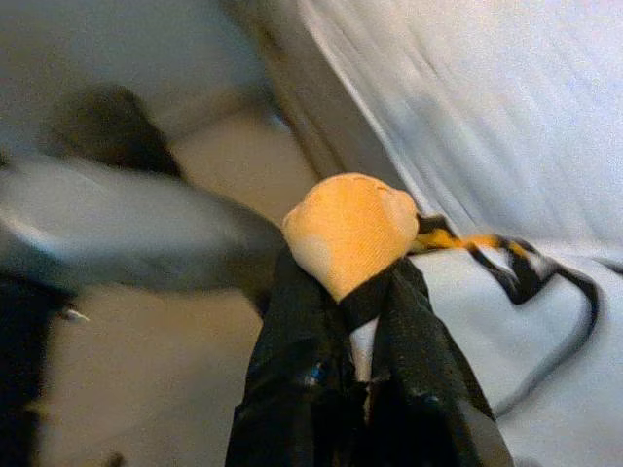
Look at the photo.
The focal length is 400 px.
Input: From where the camera stands, is the surface at (x=490, y=42) or the surface at (x=593, y=92) closer?
Output: The surface at (x=593, y=92).
Input: Tell which is farther away: the surface at (x=397, y=344) or the surface at (x=519, y=188).
Output: The surface at (x=519, y=188).
Input: Distance of the surface at (x=594, y=102) from the lens? I need it in centimetres.
Output: 23 centimetres.
Input: How far does the surface at (x=528, y=72) sit from the surface at (x=490, y=42)? I need it in centimetres.
Output: 4 centimetres.
